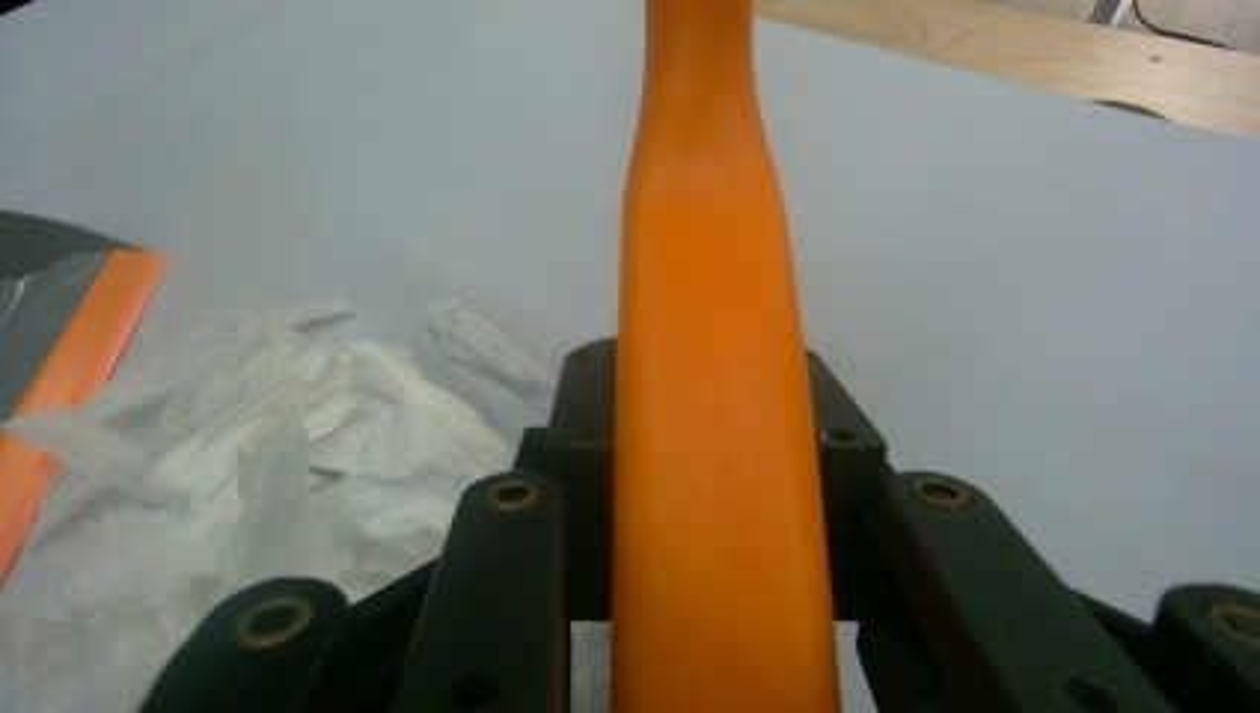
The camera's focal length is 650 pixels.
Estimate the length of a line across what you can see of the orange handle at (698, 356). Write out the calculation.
Real size ~ 2.3 cm
Edge pixels: (619, 356), (803, 356)
Apparent size = 803 - 619 = 184 px
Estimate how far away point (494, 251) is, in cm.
22.4
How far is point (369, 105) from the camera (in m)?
0.28
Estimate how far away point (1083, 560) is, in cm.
14.7
